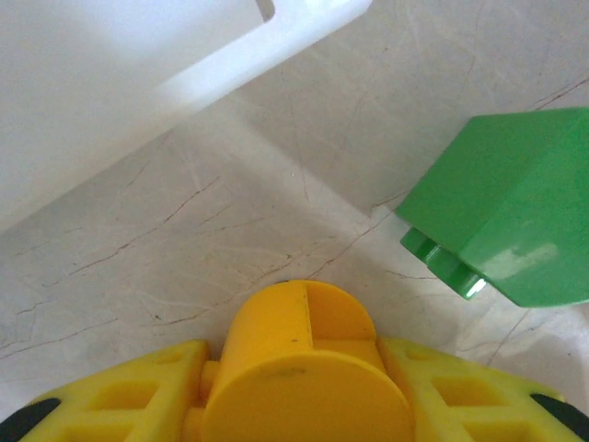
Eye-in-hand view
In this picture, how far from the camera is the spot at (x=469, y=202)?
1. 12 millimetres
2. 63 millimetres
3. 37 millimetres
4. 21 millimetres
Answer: 2
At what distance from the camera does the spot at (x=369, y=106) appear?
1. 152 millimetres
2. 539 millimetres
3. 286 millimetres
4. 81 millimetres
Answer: 4
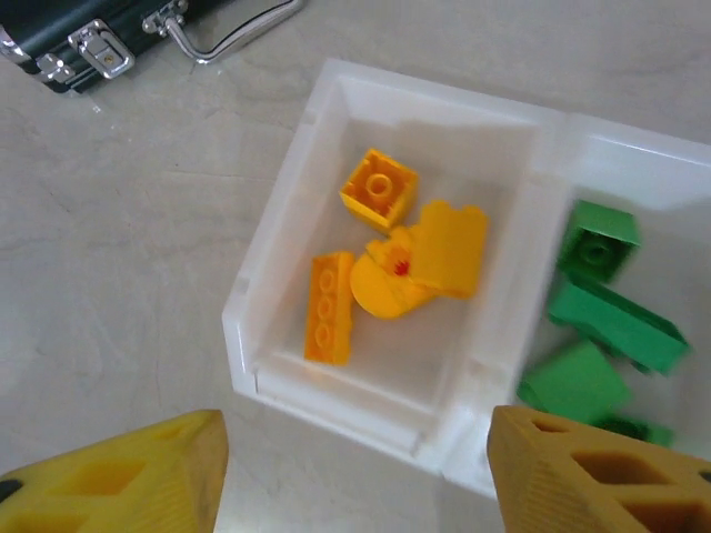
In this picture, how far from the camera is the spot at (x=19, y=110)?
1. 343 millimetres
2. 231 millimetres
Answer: 1
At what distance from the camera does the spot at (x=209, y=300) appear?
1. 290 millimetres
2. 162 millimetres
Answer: 1
